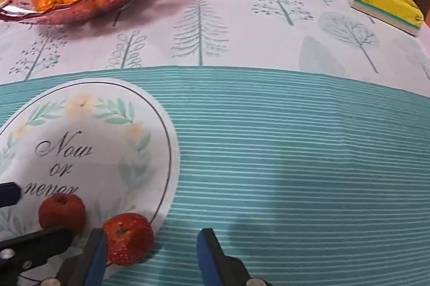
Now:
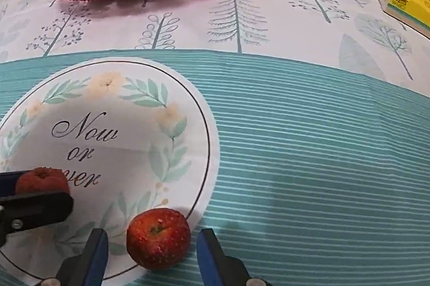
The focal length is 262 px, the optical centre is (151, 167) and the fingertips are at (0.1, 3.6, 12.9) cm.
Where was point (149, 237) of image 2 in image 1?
[116, 238]
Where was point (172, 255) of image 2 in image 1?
[136, 252]
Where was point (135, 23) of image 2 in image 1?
[106, 43]
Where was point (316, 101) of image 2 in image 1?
[275, 106]
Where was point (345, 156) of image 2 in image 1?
[303, 154]
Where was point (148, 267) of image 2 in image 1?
[119, 264]
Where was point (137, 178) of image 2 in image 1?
[109, 188]
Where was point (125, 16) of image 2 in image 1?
[97, 37]
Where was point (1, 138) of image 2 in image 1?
out of view
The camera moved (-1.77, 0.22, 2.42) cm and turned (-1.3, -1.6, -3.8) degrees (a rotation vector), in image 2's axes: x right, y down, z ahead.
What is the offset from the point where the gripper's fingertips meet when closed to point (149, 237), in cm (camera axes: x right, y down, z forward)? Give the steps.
Match in image 1: (116, 238)
Lens distortion: small
With the camera's turn undone = (116, 238) rotated by (1.3, 1.6, 3.8) degrees = (119, 229)
Parallax in x = 119 - 149 = -30 px
Pixels from centre = 119 - 151 = -32 px
Depth = (focal length * move right - pixels from centre * move ahead) / parallax = (262 * (-1.77) - (-32) * 2.42) / (-30) = (-463.74 - (-77.44)) / (-30) = -386.3 / (-30) = 12.9 cm
Right of the camera ~ -0.1 cm
Down from the camera ~ 3.6 cm
From the fingertips = (right, down, depth) - fingertips = (-0.1, 3.6, 12.9) - (0.1, 3.6, 12.9) = (-0.2, 0.0, 0.0) cm
Would the fingertips close on that exact spot? yes
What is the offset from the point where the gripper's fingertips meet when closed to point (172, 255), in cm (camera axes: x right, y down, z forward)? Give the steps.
Match in image 1: (136, 252)
Lens distortion: small
With the camera's turn undone = (136, 252) rotated by (1.3, 1.6, 3.8) degrees = (138, 244)
Parallax in x = 138 - 172 = -34 px
Pixels from centre = 138 - 151 = -13 px
Depth = (focal length * move right - pixels from centre * move ahead) / parallax = (262 * (-1.77) - (-13) * 2.42) / (-34) = (-463.74 - (-31.46)) / (-34) = -432.28 / (-34) = 12.7 cm
Right of the camera ~ 1.0 cm
Down from the camera ~ 4.5 cm
From the fingertips = (right, down, depth) - fingertips = (1.0, 4.5, 12.7) - (0.1, 3.6, 12.9) = (0.9, 0.9, -0.2) cm
Would the fingertips close on that exact spot? yes
